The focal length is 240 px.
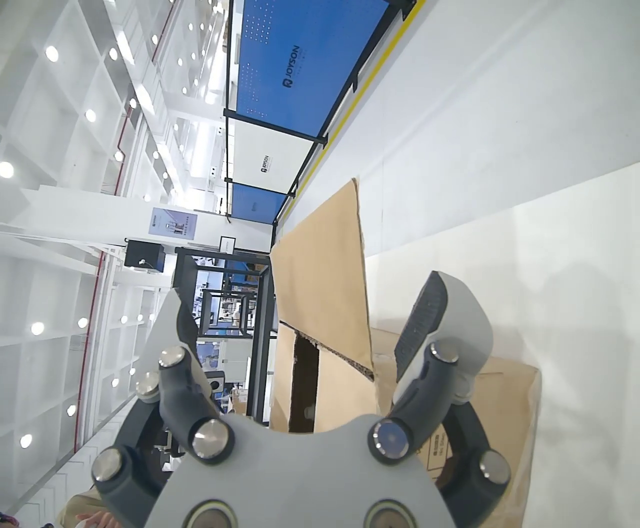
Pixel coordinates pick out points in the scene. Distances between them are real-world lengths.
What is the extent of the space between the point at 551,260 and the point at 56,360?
5.838 m

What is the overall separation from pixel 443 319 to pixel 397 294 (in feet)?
1.028

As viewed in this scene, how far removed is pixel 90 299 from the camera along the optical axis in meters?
4.540

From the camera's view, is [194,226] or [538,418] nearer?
[538,418]

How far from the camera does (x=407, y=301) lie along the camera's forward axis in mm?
348

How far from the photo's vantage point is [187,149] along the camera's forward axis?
538.0cm

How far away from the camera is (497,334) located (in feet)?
0.719

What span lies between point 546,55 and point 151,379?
128.6 cm

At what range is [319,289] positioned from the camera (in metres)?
0.195

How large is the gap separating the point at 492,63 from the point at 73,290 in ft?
19.997

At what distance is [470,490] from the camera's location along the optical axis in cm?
5.7

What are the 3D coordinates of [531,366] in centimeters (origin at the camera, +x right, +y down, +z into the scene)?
(17.7, 8.1, 18.8)

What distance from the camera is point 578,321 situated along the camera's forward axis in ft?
0.534

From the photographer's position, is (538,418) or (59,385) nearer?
(538,418)

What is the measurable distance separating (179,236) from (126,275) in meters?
2.533

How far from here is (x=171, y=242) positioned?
334.2 centimetres

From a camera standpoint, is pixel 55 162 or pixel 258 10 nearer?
pixel 258 10

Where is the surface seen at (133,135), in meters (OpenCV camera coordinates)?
(-3.489, -2.524, 4.425)

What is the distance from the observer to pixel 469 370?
7.4 cm

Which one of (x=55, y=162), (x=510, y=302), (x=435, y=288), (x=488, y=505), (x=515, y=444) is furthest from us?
(x=55, y=162)

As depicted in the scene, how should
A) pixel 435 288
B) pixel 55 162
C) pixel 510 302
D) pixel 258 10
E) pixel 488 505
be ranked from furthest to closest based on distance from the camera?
pixel 55 162
pixel 258 10
pixel 510 302
pixel 435 288
pixel 488 505

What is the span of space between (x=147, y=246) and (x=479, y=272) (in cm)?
386.6

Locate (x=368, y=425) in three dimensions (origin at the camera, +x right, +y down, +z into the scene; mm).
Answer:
(13, 39, 58)
